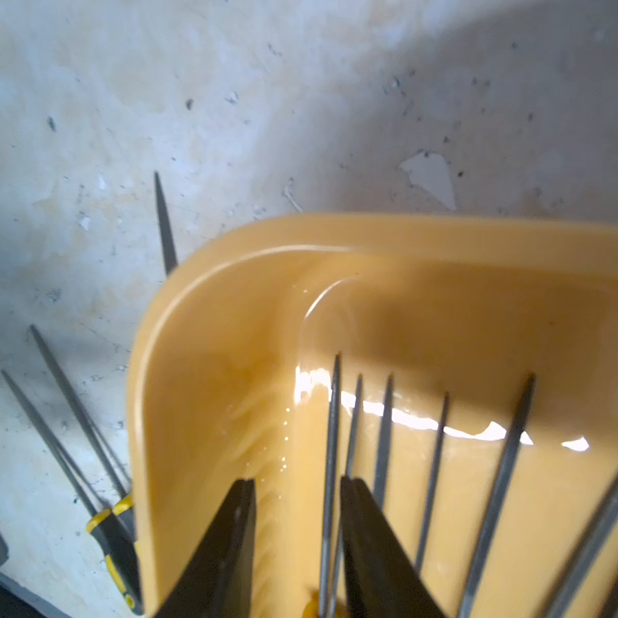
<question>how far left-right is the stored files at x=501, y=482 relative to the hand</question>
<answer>0.070 m right</answer>
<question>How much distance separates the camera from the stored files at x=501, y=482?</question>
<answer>0.115 m</answer>
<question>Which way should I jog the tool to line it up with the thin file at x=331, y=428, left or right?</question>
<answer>right</answer>
